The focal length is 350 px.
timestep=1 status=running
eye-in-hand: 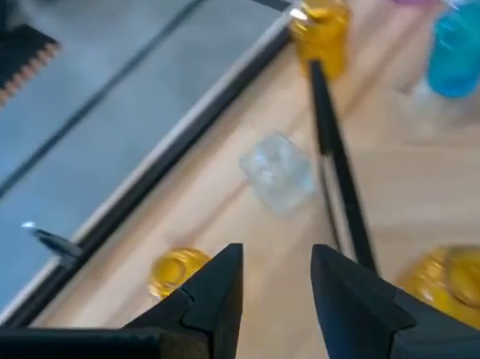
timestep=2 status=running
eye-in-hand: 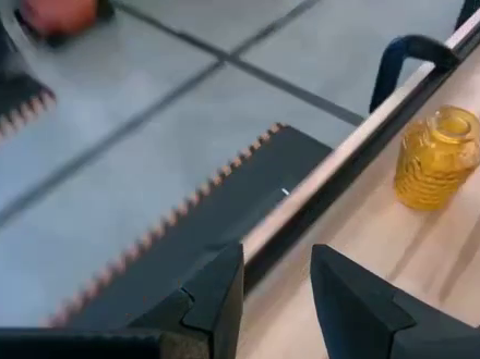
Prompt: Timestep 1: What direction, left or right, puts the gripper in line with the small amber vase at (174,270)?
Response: left

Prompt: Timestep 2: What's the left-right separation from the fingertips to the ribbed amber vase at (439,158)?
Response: 16.2 cm to the right

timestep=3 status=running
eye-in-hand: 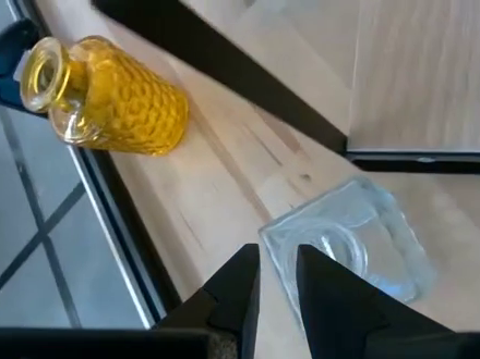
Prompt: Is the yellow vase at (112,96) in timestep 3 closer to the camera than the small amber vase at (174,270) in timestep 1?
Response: yes

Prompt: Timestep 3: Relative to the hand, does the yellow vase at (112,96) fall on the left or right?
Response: left

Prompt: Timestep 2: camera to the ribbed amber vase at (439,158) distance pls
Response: 31.9 cm

